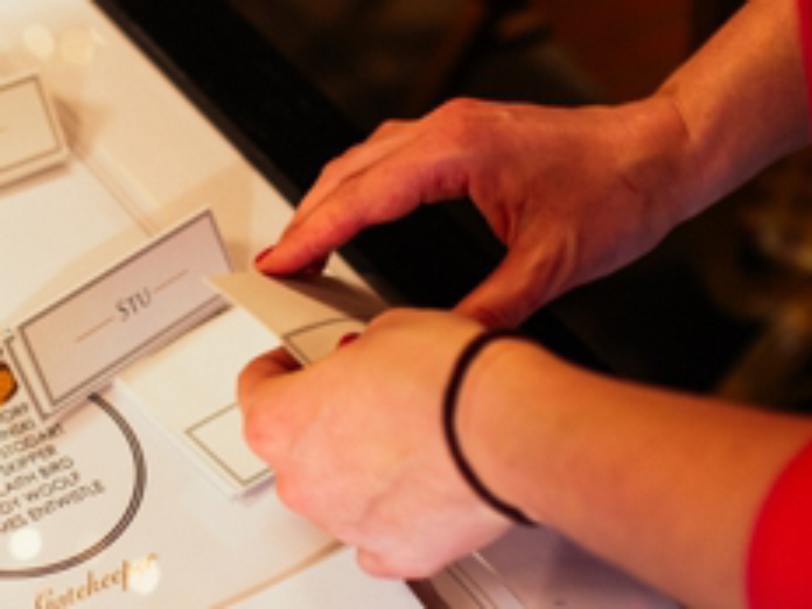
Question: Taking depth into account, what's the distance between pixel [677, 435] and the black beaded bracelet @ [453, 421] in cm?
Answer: approximately 7.0cm

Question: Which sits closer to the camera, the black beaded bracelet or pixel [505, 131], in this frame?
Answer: the black beaded bracelet

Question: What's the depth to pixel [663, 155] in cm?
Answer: approximately 75.8cm

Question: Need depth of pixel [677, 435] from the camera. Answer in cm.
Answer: approximately 60.1cm

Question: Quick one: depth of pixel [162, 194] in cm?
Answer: approximately 81.9cm

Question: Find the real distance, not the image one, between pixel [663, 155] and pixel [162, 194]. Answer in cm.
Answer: approximately 18.5cm

